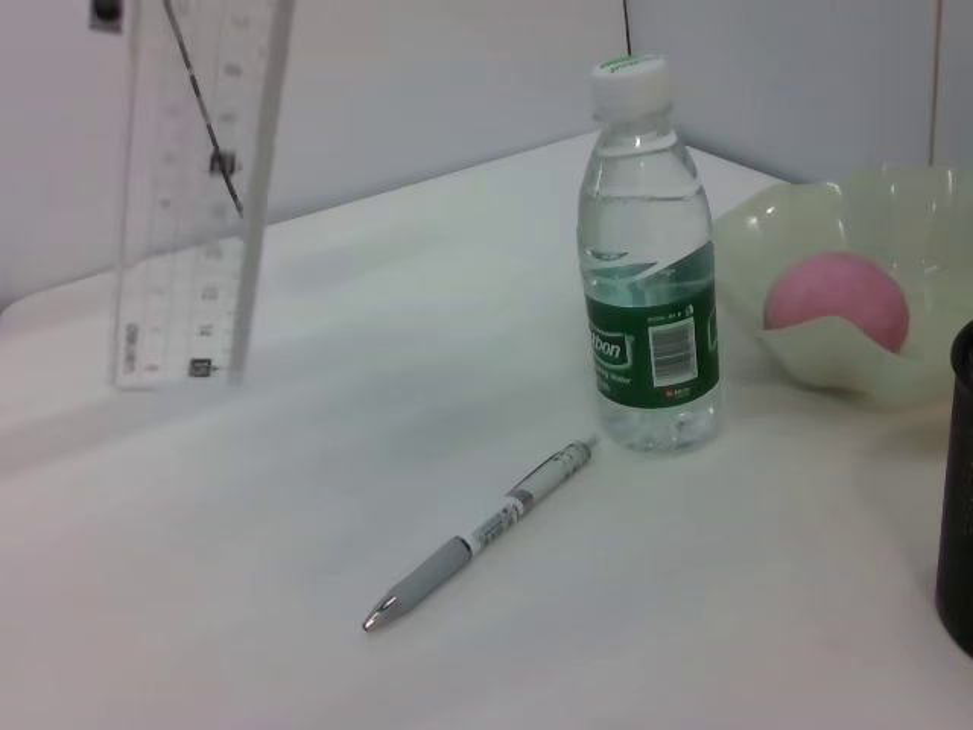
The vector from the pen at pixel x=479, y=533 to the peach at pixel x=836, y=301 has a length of 20.2 cm.
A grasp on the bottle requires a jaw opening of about 5.7 cm.
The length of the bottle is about 18.1 cm.
